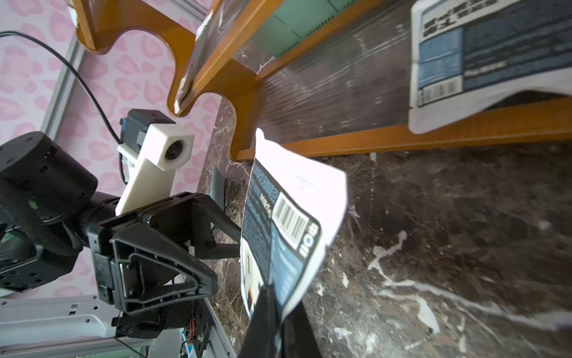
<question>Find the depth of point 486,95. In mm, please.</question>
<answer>That's 131 millimeters.</answer>
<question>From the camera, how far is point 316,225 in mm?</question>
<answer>Close to 77 millimeters.</answer>
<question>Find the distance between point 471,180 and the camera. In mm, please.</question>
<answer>It's roughly 162 millimeters from the lens.</answer>
